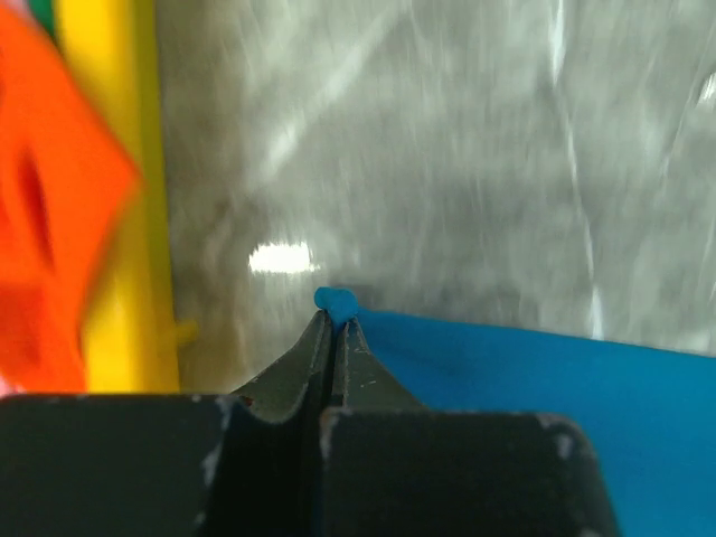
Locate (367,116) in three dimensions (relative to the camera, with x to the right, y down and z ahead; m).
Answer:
(0.004, -0.055, 0.156)

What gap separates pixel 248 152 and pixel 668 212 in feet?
0.510

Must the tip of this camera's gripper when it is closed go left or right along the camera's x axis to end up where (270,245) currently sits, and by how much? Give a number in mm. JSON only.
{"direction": "left", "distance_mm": 25}

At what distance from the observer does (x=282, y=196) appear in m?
0.157

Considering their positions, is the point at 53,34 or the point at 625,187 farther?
the point at 625,187

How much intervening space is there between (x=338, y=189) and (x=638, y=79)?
117 millimetres

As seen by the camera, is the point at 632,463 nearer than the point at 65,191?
No

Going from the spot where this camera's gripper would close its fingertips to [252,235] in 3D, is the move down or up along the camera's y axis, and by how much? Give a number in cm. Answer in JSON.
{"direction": "up", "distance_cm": 3.1}

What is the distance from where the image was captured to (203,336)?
0.158 metres

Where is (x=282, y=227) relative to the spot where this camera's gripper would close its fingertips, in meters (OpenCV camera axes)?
(-0.021, -0.033, 0.008)

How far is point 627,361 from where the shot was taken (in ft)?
0.526

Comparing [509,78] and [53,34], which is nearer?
[53,34]

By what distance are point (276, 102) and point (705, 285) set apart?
172 millimetres

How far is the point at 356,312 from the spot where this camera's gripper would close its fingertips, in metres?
0.007

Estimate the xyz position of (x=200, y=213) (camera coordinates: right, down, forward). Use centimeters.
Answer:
(-5.6, -2.1, 15.6)

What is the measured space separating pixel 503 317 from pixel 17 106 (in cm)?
15.1

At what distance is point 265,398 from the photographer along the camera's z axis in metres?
0.077

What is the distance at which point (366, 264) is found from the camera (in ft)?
0.521

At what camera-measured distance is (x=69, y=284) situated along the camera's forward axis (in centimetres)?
8.8

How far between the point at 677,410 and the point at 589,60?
0.434ft

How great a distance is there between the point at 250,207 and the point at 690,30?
6.78 inches

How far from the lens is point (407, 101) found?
157 mm

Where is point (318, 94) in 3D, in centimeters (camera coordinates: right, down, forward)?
(-1.4, -6.3, 15.6)

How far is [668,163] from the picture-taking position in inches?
6.29

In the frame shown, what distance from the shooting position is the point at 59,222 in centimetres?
8.6
